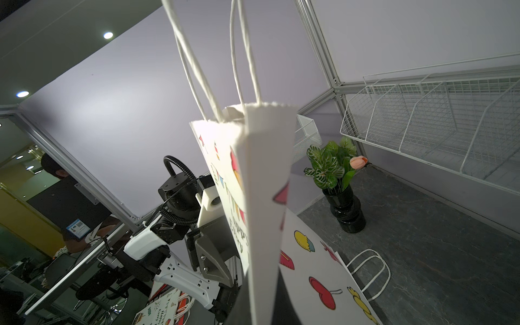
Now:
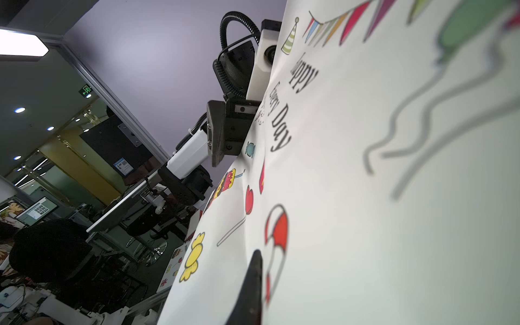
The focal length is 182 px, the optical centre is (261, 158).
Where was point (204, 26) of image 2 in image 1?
[170, 96]
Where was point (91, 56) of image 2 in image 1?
[49, 121]
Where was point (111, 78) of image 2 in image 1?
[70, 141]
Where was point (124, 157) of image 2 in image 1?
[80, 218]
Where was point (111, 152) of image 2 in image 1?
[64, 214]
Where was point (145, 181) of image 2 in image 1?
[104, 242]
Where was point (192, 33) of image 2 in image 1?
[158, 101]
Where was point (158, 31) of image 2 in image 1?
[125, 99]
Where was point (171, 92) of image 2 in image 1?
[136, 152]
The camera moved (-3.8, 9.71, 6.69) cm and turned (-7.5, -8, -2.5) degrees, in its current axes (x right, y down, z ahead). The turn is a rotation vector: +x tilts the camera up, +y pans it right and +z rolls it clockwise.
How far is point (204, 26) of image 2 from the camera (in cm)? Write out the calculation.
Match in image 1: (170, 96)
Lens distortion: small, but non-square pixels can throw off triangulation
Depth by eye ≈ 62.2 cm
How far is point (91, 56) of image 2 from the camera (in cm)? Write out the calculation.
Match in image 1: (49, 121)
Lens distortion: small, but non-square pixels can throw off triangulation
Depth by eye ≈ 63.3 cm
